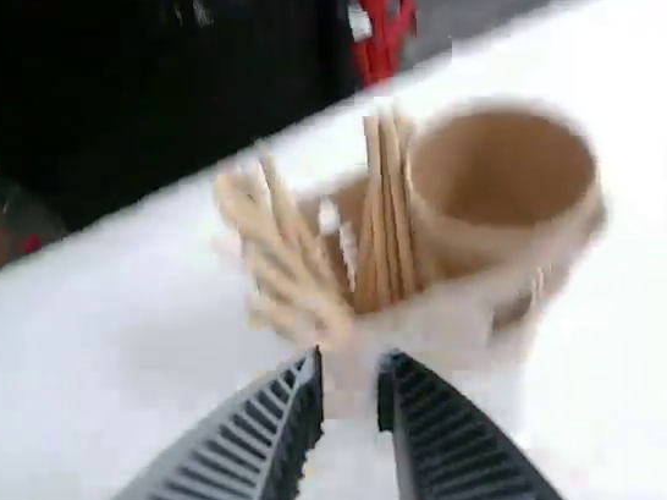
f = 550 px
**Taking depth into account, what's the distance between the surface at (621, 78) and the surface at (216, 395)?**
Approx. 43 cm.

**Roughly how far is the surface at (605, 264) from the surface at (543, 119) in the actual scene?**
Approx. 19 cm.

**Find the depth of the surface at (216, 395).**
Approx. 37 cm.

**What is the depth value of the surface at (543, 119)?**
Approx. 24 cm.

**Camera-to-surface at (564, 83) range?**
Approx. 49 cm.

